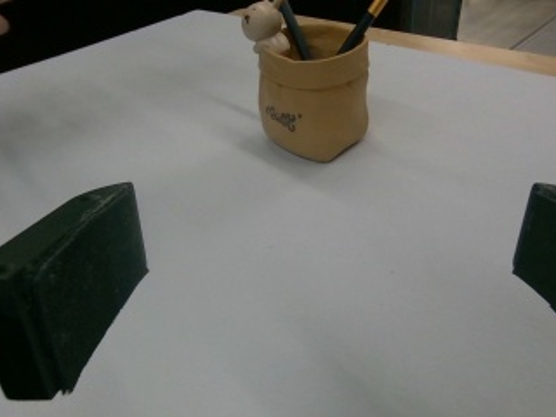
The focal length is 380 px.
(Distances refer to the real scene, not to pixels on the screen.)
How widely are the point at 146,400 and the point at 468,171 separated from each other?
229 mm

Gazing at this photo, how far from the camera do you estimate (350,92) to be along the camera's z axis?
248 mm

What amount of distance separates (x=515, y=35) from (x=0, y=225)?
2.62 metres

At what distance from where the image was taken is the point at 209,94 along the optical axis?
399 mm

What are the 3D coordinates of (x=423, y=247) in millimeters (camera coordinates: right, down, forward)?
(81, 22, 203)

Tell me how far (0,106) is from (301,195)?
1.299 ft

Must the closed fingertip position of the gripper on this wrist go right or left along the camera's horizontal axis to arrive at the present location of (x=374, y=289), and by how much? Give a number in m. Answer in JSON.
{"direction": "right", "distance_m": 0.031}

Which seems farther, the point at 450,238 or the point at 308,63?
the point at 308,63

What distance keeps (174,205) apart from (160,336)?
0.10 meters

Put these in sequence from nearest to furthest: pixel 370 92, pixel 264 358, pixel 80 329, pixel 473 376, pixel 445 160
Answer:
pixel 80 329 → pixel 473 376 → pixel 264 358 → pixel 445 160 → pixel 370 92

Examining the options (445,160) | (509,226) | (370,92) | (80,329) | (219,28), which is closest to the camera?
(80,329)

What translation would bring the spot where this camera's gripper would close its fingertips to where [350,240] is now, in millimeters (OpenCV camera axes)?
(24, 12, 105)

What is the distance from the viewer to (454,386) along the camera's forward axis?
0.15m

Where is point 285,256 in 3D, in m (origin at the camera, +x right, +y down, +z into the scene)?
(0.005, 0.027, 0.215)

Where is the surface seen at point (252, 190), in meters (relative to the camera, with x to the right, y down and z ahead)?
(-0.017, -0.013, 0.267)

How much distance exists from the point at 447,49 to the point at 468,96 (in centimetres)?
17.1

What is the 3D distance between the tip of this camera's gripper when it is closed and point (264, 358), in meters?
0.09

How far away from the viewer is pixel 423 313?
17.3 centimetres

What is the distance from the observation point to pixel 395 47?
42.9 cm

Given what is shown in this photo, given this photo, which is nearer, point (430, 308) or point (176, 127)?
point (430, 308)

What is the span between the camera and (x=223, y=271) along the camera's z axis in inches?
8.45

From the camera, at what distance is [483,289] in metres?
0.18

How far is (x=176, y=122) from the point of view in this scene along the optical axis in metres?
0.36

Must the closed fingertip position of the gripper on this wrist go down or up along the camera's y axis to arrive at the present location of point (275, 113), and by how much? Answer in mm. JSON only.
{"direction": "up", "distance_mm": 74}

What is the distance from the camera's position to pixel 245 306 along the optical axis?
0.20m

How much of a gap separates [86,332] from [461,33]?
8.823ft

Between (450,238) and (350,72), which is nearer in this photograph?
(450,238)
